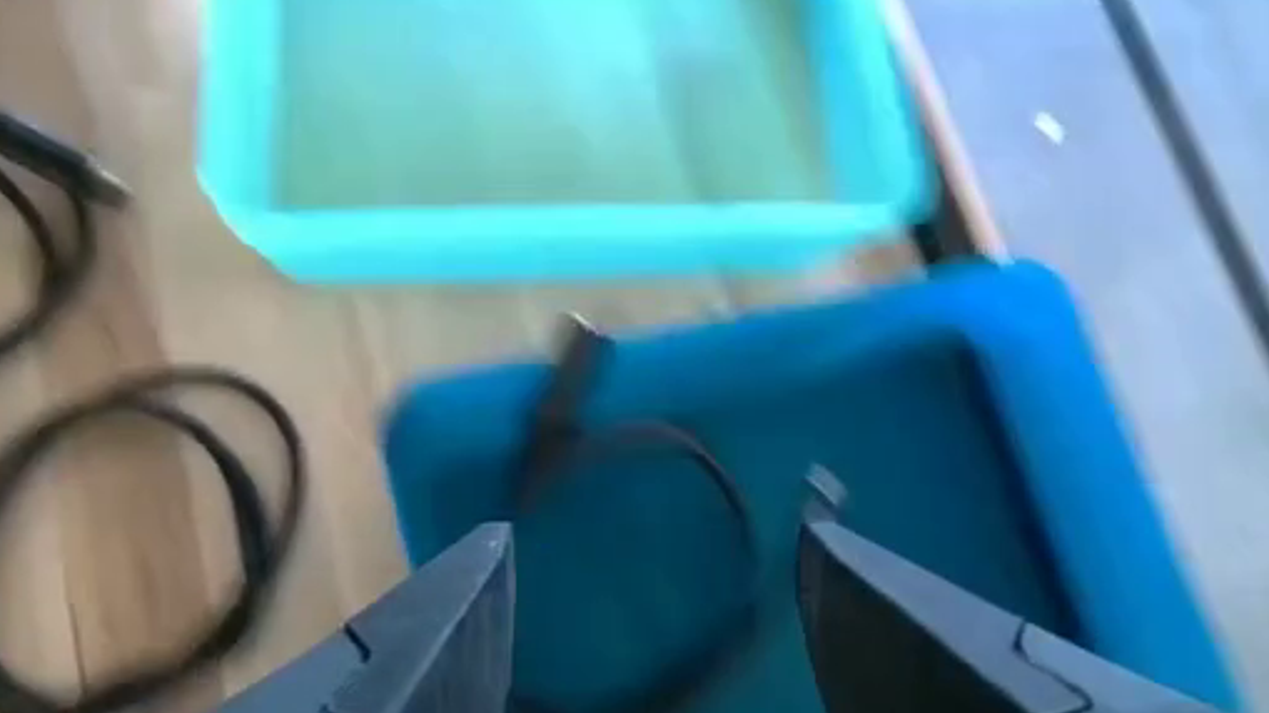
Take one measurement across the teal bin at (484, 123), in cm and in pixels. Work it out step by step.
True size ≈ 25.4 cm
Opposite edges: (200, 123), (916, 123)
Size in the image = 916 - 200 = 716 px
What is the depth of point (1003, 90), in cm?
138.5
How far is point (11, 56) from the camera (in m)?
0.317
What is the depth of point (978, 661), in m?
0.067
